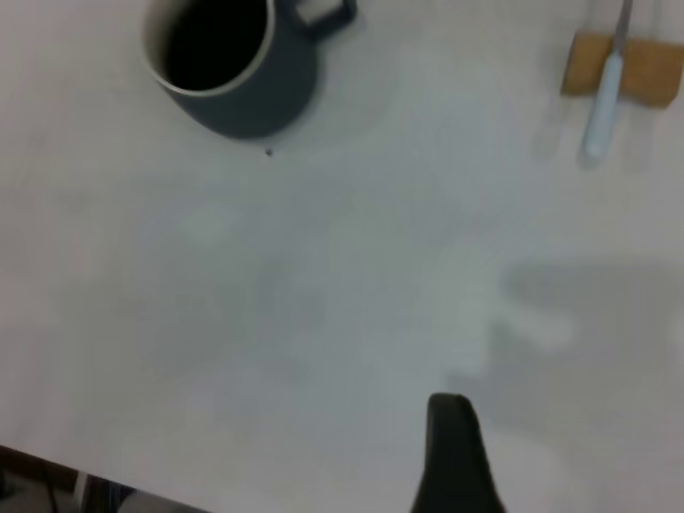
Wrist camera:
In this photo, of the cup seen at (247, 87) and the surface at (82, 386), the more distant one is the surface at (82, 386).
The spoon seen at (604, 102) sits 36.9 centimetres from the camera.
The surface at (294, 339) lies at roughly 43.1 centimetres from the camera.
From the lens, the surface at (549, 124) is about 40.9 centimetres away.
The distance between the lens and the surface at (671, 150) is 39.3 centimetres.
